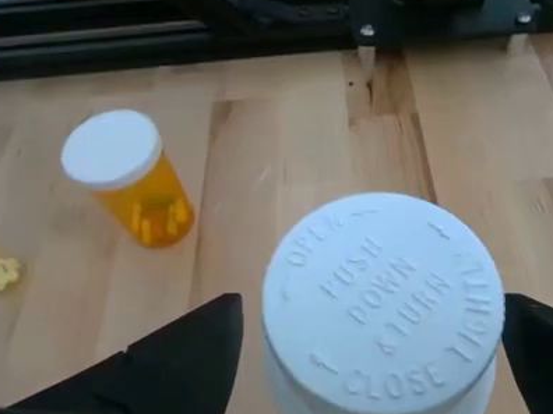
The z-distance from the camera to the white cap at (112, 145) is 20.8 cm.
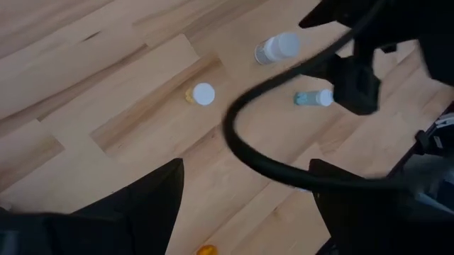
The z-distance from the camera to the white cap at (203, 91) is 26.8 cm.
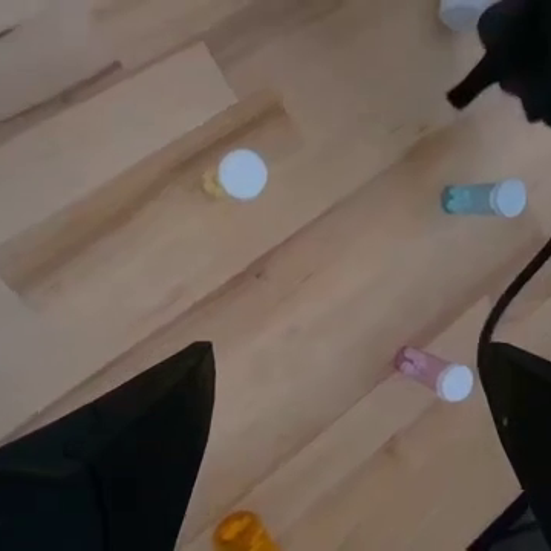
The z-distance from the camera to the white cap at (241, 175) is 26.2 cm.
